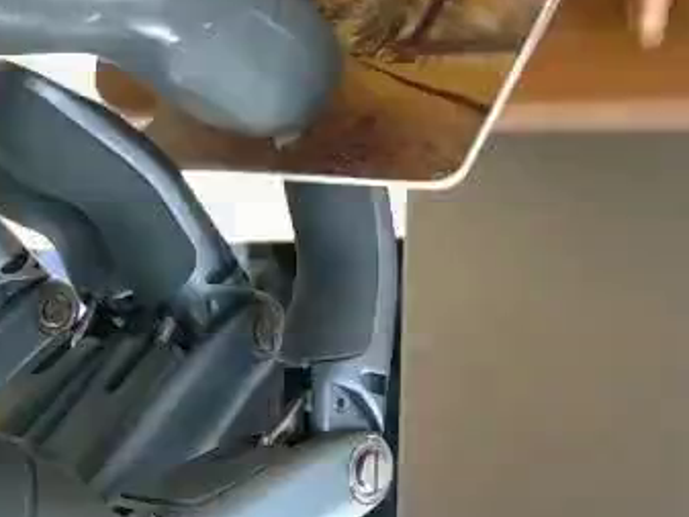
estimated depth of the spot at <544, 440> (inches) ... 10.8
the spot at <514, 148> camera range (inches) ... 13.7
sensor-to-spot at <632, 219> distance (inches) ... 12.6
the spot at <567, 144> distance to camera (inches) ... 13.6
closer to camera (the spot at <463, 217> vs the spot at <487, 466>) ... spot at <487, 466>
point-to-point distance the spot at <544, 440>–the spot at <514, 148> (inches) ... 4.8
the spot at <456, 307> observed depth (inches) ... 12.1
